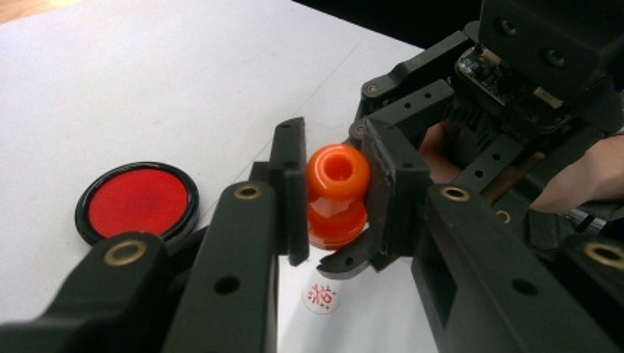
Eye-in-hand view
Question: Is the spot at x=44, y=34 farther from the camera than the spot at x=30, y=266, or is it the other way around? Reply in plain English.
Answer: That's the spot at x=44, y=34.

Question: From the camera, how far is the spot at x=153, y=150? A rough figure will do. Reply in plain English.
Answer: Somewhere near 240 mm.

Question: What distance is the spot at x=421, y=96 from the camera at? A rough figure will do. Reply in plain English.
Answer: Depth: 140 mm.

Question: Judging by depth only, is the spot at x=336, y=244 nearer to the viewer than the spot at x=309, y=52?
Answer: yes

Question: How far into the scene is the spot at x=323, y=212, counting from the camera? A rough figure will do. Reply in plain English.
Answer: That's 103 mm.

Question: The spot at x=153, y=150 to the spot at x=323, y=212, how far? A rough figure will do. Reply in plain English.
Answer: About 187 mm, straight-line.

